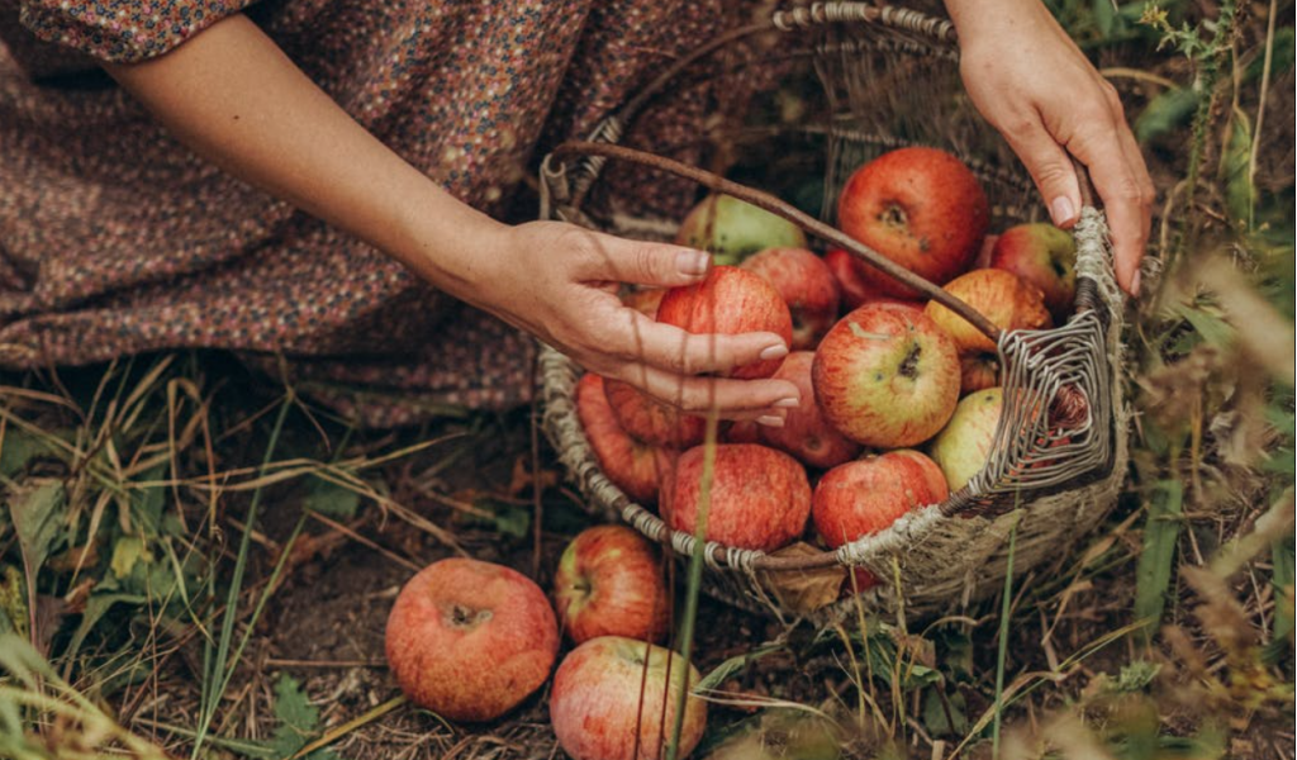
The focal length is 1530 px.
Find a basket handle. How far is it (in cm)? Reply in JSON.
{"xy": [787, 214], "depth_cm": 67.5}
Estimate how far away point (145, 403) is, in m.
0.93
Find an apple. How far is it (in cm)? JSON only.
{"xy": [470, 639], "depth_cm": 76.0}
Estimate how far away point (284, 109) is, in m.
0.74
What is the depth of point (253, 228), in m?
0.86
